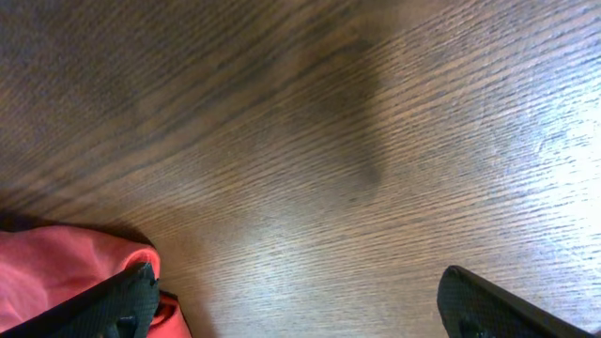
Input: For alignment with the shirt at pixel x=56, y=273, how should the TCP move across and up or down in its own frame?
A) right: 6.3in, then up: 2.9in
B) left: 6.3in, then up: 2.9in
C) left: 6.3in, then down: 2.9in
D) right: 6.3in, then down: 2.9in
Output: C)
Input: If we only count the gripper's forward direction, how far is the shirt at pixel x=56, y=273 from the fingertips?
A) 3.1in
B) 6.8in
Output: A)
